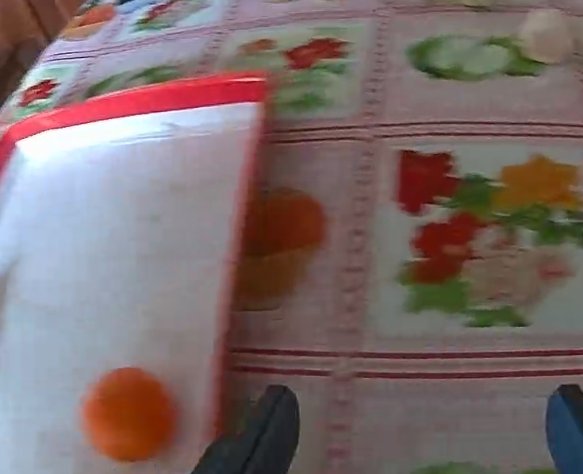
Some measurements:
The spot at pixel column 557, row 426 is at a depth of 9.6 cm.
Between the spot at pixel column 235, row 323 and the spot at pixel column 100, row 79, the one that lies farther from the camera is the spot at pixel column 100, row 79.
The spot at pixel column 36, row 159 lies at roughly 31.1 cm from the camera.
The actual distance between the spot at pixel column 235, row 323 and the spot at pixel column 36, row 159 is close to 21.3 cm.
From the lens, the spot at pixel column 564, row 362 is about 15.8 cm away.
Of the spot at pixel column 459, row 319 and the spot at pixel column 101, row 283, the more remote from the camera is the spot at pixel column 101, row 283.
